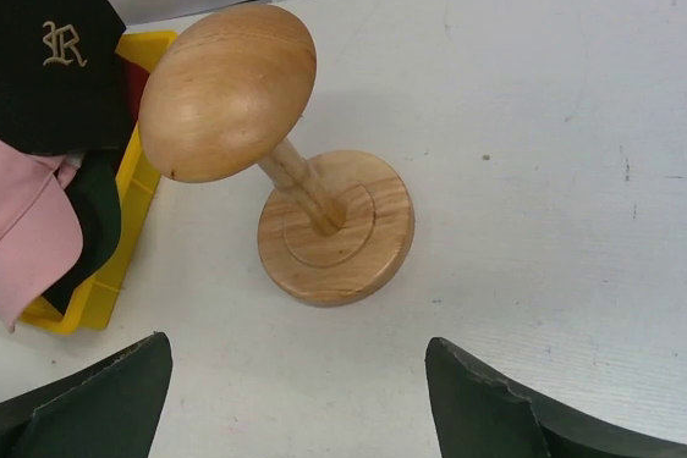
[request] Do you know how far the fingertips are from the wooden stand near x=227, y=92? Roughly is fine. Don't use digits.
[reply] Seventeen centimetres
